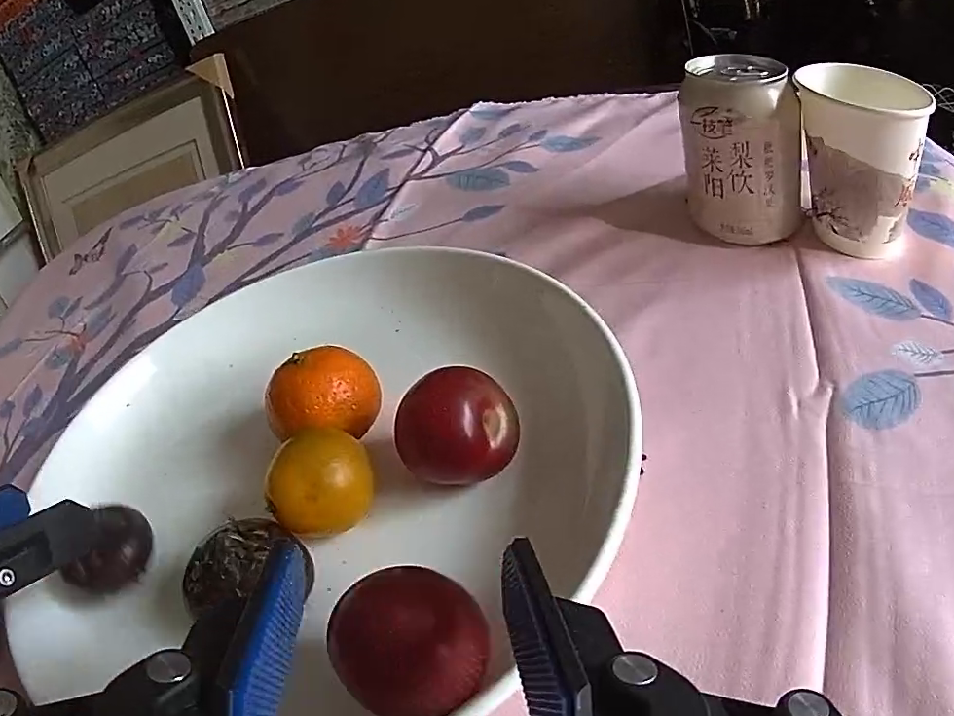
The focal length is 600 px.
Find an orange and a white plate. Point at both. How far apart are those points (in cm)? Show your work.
Orange: pixel (322, 384), depth ≈ 21.8 cm
White plate: pixel (176, 440), depth ≈ 27.8 cm
Difference across the image ≈ 8.5 cm
Depth difference = 27.8 - 21.8 = 6.0 cm
Straight-line distance = √(difference across the image² + depth difference²) = √(8.5² + 6.0²) = 10.4 cm
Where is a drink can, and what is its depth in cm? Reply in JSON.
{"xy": [739, 106], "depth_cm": 21.9}
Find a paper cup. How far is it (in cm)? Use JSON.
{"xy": [863, 120], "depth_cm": 17.9}
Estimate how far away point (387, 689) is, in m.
0.12
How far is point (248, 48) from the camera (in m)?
1.00
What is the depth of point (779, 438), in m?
0.18
